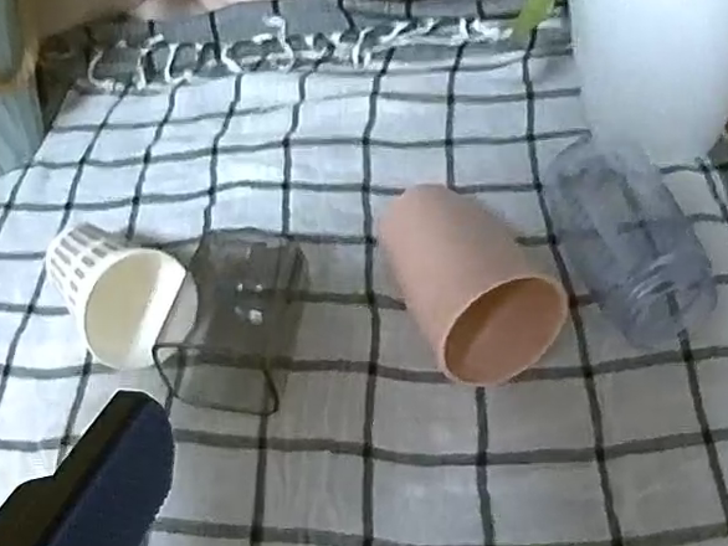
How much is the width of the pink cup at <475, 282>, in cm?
6.8 centimetres.

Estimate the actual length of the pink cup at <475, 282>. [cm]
12.8 centimetres.

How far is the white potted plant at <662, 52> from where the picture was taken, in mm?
464 millimetres.

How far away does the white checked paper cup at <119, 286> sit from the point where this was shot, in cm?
38.8 centimetres.

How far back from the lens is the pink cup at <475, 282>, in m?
0.363 metres.

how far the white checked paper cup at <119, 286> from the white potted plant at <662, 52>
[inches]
13.9 inches.

